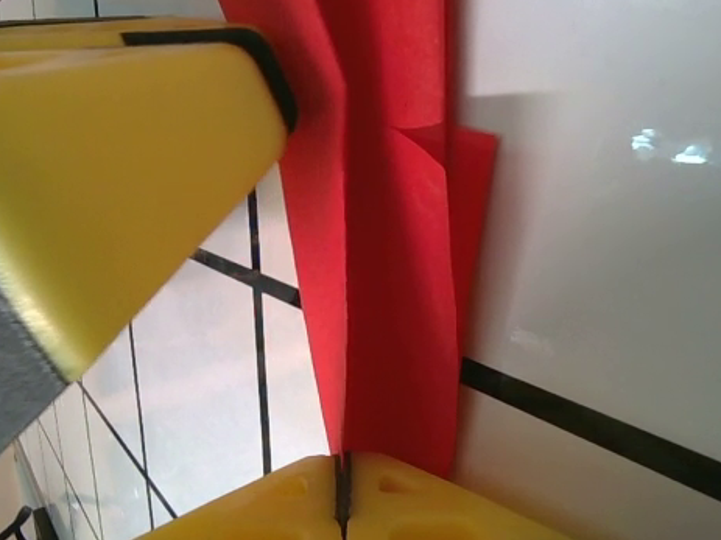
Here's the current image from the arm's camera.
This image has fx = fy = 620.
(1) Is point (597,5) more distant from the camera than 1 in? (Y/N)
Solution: Y
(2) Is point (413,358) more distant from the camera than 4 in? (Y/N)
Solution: N
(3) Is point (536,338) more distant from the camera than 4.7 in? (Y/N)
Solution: N
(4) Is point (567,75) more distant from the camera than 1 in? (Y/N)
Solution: Y
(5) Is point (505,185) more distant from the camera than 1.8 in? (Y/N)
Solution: Y
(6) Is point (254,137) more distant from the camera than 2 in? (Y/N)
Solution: Y
